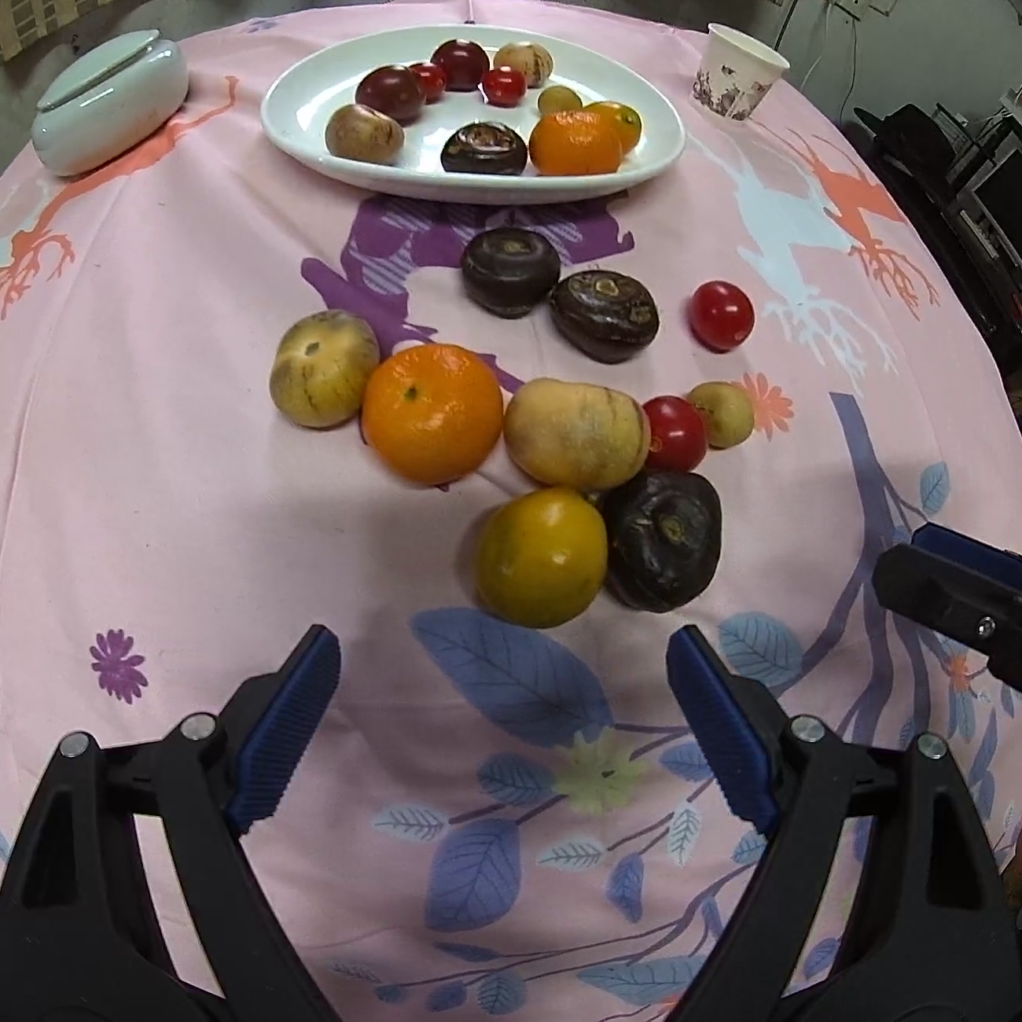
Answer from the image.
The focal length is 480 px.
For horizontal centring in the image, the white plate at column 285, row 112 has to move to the right.
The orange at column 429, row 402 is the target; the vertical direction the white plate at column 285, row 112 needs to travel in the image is down.
